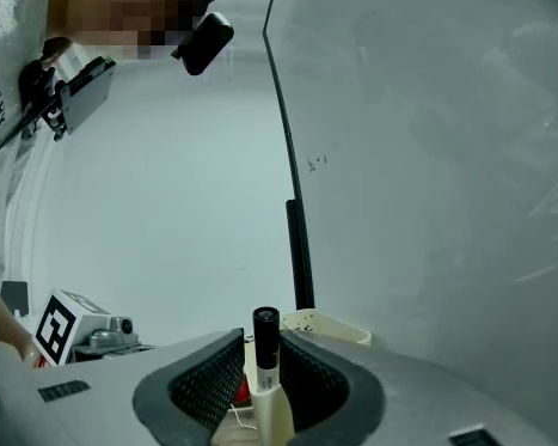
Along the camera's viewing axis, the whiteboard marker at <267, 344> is 9.3 centimeters out.
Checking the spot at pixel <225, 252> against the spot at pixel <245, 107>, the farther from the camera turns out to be the spot at pixel <245, 107>.
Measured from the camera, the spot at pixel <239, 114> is 151.5 centimeters away.
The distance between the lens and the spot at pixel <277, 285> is 121.9 centimeters.
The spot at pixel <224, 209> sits 124.4 centimeters from the camera.
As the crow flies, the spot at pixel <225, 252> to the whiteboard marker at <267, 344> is 114.0 centimeters.
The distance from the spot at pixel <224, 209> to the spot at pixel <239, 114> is 94.9 centimeters.
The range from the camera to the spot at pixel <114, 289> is 87.2 centimeters.
